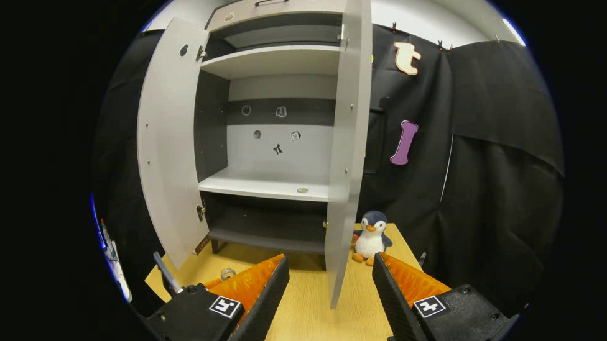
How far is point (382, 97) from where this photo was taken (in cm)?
88.9

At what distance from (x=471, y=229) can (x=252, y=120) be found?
130.5cm

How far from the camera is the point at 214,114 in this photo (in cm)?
64.8

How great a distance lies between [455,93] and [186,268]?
1783mm

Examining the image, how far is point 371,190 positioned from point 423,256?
808 mm

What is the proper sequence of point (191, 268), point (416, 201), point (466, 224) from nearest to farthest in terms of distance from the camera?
point (191, 268) < point (466, 224) < point (416, 201)

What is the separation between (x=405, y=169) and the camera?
3.305ft

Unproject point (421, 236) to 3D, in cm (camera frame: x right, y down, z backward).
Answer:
(86.4, 53.4, -110.5)

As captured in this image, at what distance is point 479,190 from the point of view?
66.3 cm

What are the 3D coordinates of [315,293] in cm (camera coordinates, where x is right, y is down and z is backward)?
(2.5, 43.4, -46.9)

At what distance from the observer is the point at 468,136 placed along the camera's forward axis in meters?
0.746

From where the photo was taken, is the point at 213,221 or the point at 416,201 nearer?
the point at 213,221

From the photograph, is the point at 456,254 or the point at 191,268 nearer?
the point at 191,268

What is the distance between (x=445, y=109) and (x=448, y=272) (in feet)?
4.044

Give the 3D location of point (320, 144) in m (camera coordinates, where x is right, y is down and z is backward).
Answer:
(0.064, -0.115, -0.722)

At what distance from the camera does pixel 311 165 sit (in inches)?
29.74

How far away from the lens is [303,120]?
0.703 m

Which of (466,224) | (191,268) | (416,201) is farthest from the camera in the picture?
(416,201)

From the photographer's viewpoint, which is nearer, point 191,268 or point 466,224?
point 191,268

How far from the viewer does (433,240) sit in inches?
39.79

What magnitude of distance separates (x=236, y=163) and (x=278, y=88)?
40.1 centimetres

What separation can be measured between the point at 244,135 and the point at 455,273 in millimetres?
1483

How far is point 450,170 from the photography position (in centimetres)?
92.9
